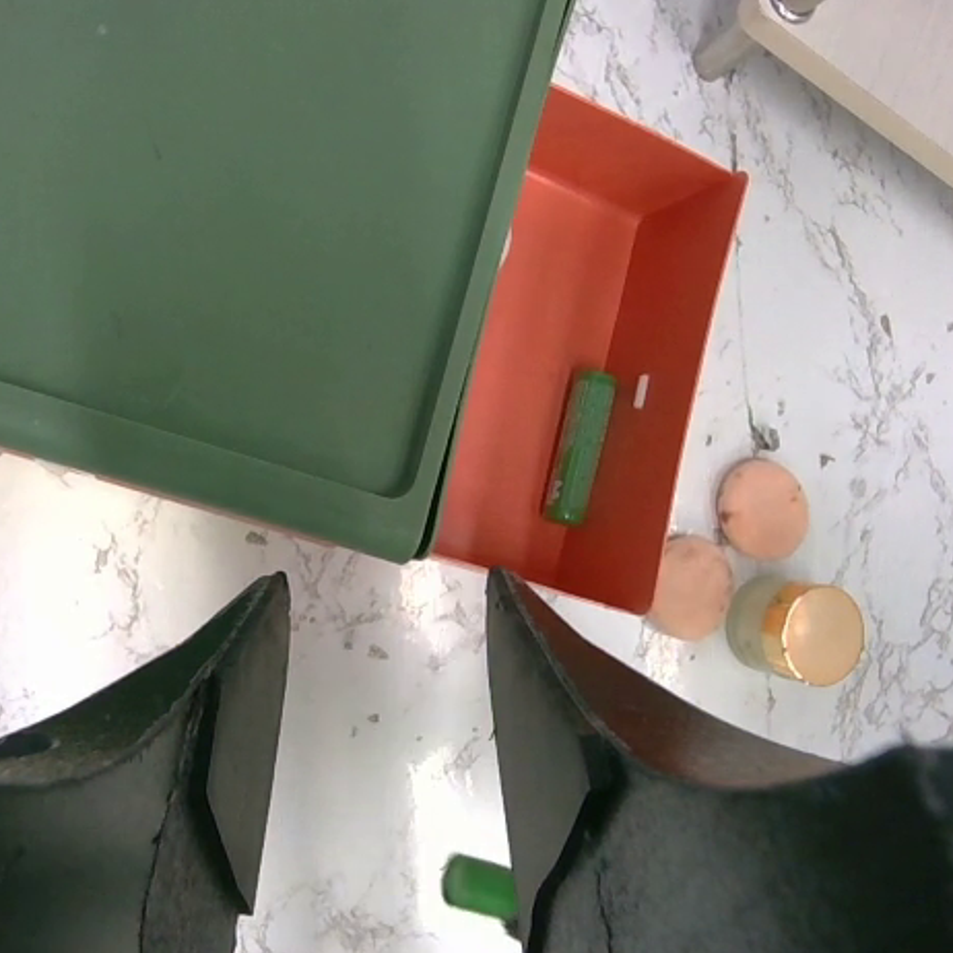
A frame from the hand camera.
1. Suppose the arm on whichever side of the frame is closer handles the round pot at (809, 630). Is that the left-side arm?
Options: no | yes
no
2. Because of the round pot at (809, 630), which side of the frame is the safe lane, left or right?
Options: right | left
left
